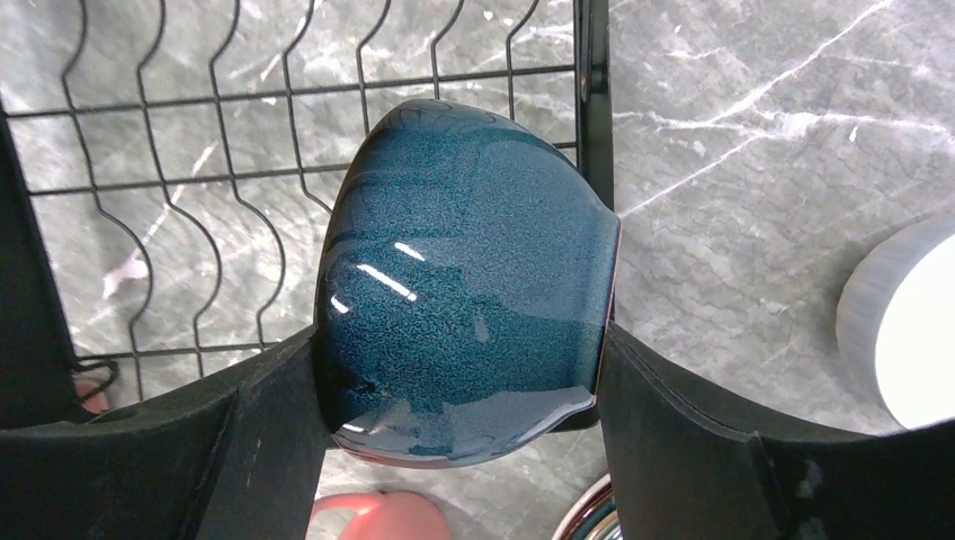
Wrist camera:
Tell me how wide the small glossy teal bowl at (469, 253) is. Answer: That'd be about 73 millimeters.
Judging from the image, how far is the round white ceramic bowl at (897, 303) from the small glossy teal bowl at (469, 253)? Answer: Close to 217 millimeters.
